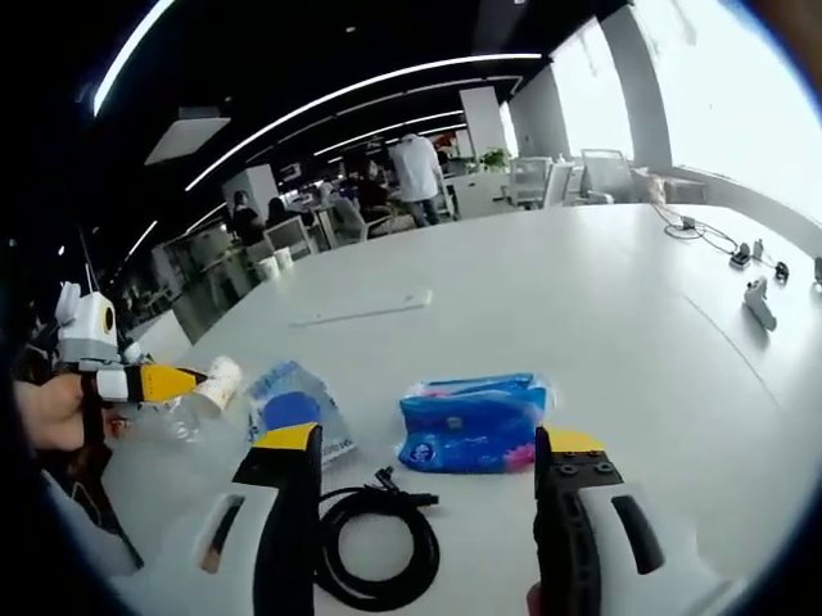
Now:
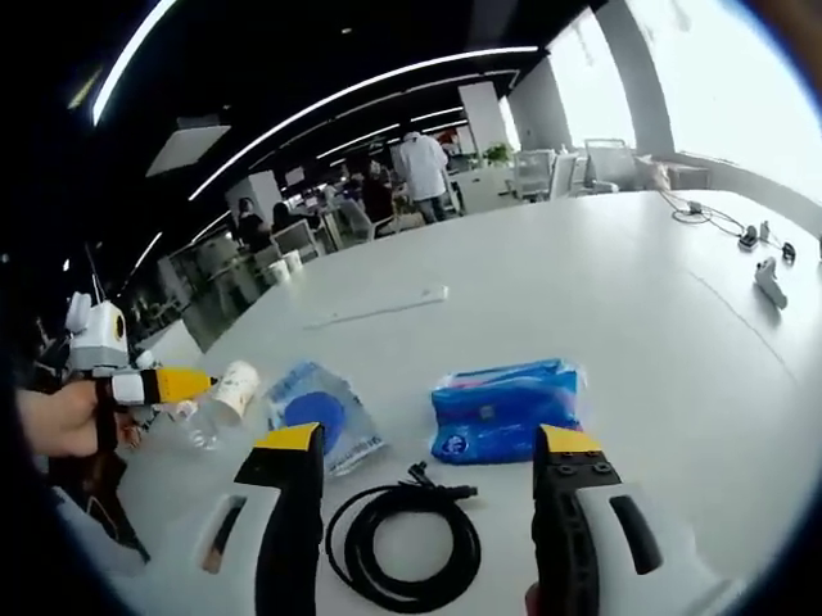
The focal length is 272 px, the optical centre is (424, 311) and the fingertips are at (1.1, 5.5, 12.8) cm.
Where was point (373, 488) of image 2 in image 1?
[340, 489]
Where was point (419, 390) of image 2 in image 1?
[393, 396]
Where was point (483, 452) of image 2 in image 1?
[449, 462]
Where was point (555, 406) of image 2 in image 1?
[523, 421]
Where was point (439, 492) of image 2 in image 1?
[402, 497]
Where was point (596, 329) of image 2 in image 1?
[576, 344]
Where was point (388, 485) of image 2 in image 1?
[354, 487]
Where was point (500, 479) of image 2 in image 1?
[464, 489]
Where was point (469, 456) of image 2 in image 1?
[435, 464]
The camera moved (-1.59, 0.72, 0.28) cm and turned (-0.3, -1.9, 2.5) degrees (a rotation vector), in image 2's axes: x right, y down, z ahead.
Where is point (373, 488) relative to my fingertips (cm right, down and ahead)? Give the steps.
In image 1: (340, 489)
Lens distortion: too large to triangulate
Depth by eye ≈ 18.7 cm
Right of the camera ≈ -4.3 cm
Down from the camera ≈ 14.7 cm
From the fingertips = (right, down, depth) - fingertips = (-4.3, 14.7, 18.7) - (1.1, 5.5, 12.8) = (-5.4, 9.2, 5.9) cm
Between the fingers? no
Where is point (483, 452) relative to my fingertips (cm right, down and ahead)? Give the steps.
In image 1: (449, 462)
Lens distortion: too large to triangulate
Depth by eye ≈ 20.1 cm
Right of the camera ≈ 4.9 cm
Down from the camera ≈ 11.8 cm
From the fingertips = (right, down, depth) - fingertips = (4.9, 11.8, 20.1) - (1.1, 5.5, 12.8) = (3.8, 6.3, 7.3) cm
Between the fingers? no
